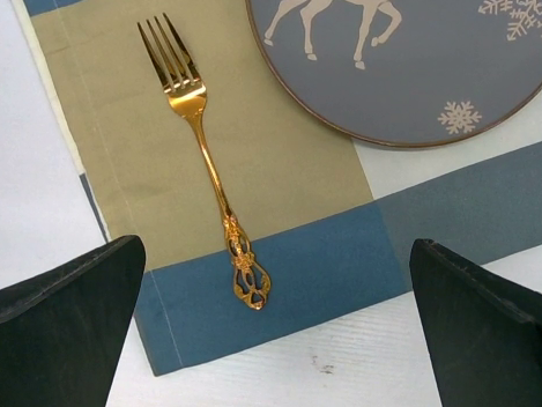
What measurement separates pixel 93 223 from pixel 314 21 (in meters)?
0.205

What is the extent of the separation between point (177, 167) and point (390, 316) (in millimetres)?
177

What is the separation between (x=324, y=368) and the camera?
0.310 metres

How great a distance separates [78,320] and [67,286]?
0.010 metres

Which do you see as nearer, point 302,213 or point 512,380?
point 512,380

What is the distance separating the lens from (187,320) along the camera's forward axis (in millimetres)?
314

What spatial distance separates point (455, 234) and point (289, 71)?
153 mm

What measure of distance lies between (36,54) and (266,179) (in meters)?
0.184

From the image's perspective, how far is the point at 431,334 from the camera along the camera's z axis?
0.414 ft

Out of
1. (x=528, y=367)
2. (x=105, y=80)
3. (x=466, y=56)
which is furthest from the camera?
(x=105, y=80)

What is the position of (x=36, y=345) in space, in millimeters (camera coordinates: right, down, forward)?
(-46, 28, 91)

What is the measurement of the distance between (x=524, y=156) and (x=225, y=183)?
0.649ft

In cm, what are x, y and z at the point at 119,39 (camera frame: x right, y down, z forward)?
(-10.4, -11.2, 31.1)

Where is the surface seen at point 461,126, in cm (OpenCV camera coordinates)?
(12.2, -4.9, 28.0)

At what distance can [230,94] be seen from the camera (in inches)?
12.02

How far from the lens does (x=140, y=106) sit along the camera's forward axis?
0.311m

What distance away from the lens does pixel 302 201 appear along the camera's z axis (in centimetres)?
30.2

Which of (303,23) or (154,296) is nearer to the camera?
(303,23)

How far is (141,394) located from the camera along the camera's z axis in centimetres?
32.3

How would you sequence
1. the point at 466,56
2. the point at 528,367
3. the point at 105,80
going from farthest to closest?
the point at 105,80 > the point at 466,56 > the point at 528,367

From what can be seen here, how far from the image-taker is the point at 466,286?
100mm

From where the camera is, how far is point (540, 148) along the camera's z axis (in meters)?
0.284
